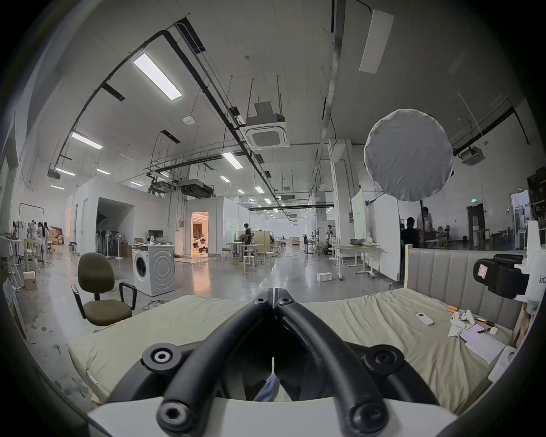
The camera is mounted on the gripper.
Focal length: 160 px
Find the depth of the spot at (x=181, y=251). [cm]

~694.0 centimeters.

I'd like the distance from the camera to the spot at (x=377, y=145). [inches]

~42.9 inches.

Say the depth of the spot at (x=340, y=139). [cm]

~622.3 centimeters.

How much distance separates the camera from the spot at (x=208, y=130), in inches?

~212.5 inches.

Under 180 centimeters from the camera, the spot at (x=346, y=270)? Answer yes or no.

No.

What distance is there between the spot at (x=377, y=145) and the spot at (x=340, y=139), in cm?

~626.9 centimeters.

